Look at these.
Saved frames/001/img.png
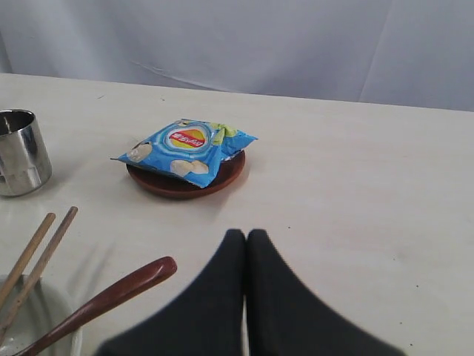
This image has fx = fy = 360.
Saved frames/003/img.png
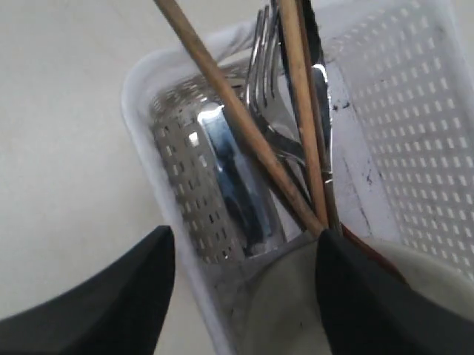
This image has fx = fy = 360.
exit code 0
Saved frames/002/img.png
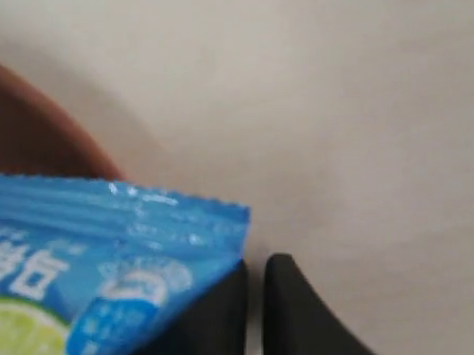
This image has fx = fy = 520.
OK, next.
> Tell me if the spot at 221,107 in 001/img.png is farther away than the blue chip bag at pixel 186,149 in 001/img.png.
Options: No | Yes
Yes
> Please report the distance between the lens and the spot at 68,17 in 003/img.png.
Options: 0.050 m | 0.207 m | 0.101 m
0.207 m
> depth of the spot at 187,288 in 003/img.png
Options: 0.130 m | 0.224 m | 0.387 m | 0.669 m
0.224 m
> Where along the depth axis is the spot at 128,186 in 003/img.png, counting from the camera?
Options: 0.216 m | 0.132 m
0.216 m
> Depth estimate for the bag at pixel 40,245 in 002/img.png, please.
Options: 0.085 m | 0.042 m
0.085 m
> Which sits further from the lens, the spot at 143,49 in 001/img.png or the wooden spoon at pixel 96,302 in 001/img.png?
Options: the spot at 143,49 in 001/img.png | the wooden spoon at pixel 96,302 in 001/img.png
the spot at 143,49 in 001/img.png
